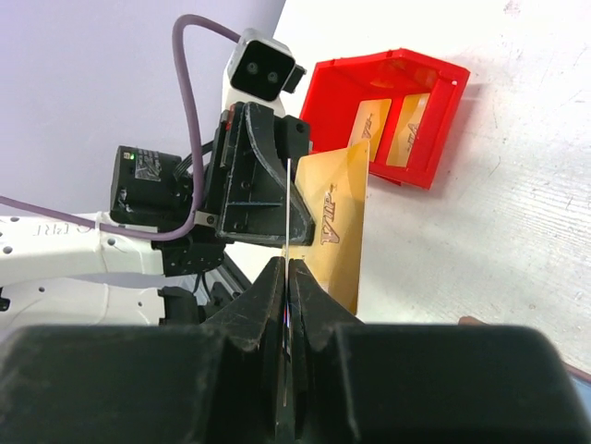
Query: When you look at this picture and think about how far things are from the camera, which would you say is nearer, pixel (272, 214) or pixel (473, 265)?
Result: pixel (272, 214)
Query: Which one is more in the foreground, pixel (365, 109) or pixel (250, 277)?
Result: pixel (365, 109)
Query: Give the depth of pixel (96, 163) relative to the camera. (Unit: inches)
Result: 27.3 in
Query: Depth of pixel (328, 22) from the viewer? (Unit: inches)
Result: 22.9 in
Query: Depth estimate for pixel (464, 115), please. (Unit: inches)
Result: 14.4 in
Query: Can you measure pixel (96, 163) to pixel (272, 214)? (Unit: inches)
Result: 23.6 in
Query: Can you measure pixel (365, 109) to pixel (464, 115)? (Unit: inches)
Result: 5.3 in
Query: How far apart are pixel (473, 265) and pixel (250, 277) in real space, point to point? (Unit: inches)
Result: 15.0 in
